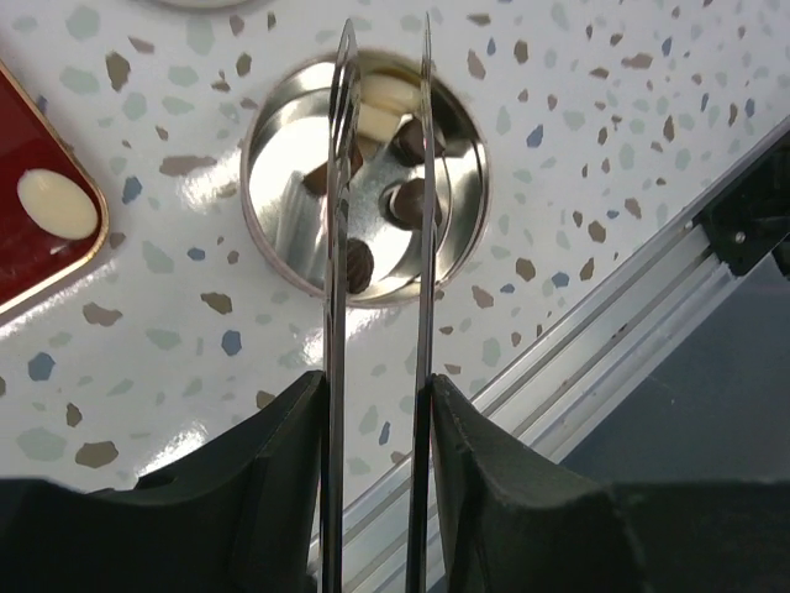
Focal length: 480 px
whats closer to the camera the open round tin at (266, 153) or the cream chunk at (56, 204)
The cream chunk

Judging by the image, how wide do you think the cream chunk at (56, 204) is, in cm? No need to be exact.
About 3cm

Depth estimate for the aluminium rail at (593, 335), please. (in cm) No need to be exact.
About 38cm

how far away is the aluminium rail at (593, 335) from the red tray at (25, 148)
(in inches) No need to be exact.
About 15in

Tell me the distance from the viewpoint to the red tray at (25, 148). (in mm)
About 250mm

